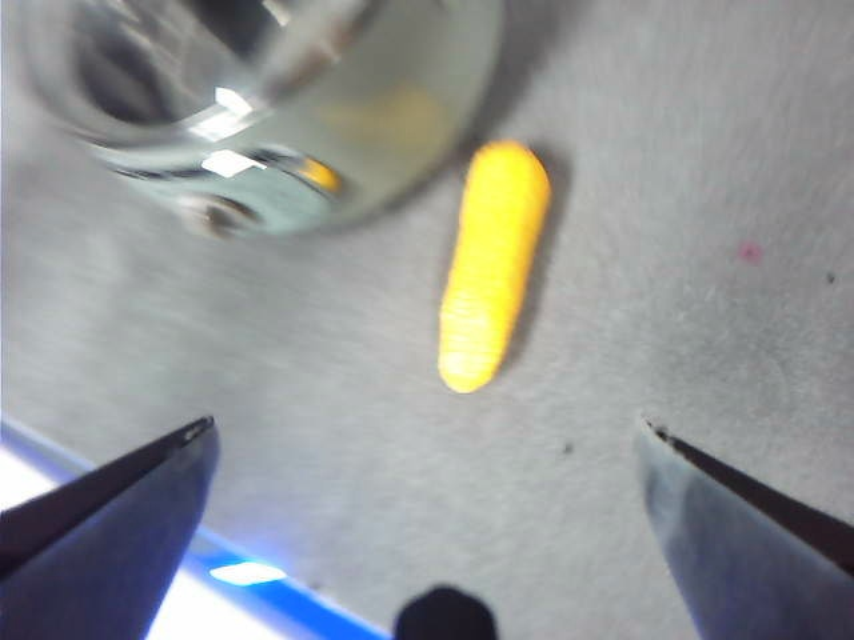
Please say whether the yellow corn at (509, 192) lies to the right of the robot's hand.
Yes.
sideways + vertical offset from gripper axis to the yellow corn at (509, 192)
Right: 1.5 inches / up: 0.8 inches.
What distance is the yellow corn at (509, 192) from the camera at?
12.2 inches.
